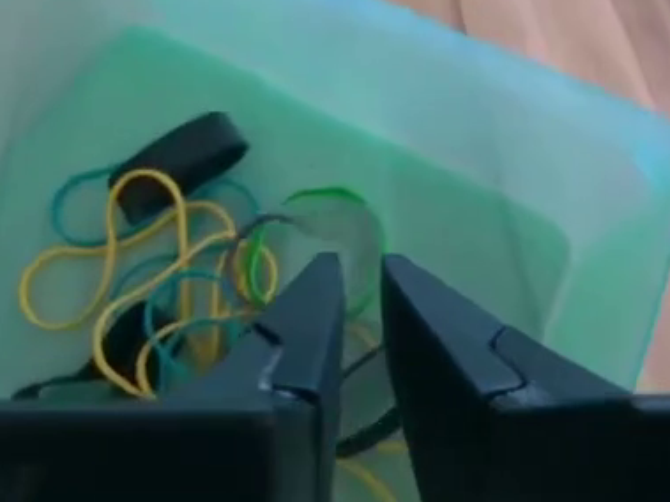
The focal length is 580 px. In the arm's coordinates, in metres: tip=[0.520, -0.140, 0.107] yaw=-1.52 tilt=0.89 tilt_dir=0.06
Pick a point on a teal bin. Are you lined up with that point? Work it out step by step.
Teal bin: pixel (552, 207)
Going straight down, the gripper lands at: (351, 394)
Gap right in the image ≈ 0.088 m
Gap up in the image ≈ 0.077 m
Image right, in the arm's axes = (cos(yaw), sin(yaw)) = (cos(-1.52), sin(-1.52)) = (0.051, -0.999)
Image up, in the arm's axes = (-sin(yaw), cos(yaw)) = (0.999, 0.051)
Move = gap right × image right + gap up × image up = 0.088 × (0.051, -0.999) + 0.077 × (0.999, 0.051) = (0.081, -0.084) m
Target = tip + move = (0.520, -0.140) + (0.081, -0.084) = (0.601, -0.224) m
Length of the move = √(0.081² + (-0.084)²) = 0.117 m
Lined up (within 0.02 m)? 0.117 ≥ 0.02, so no
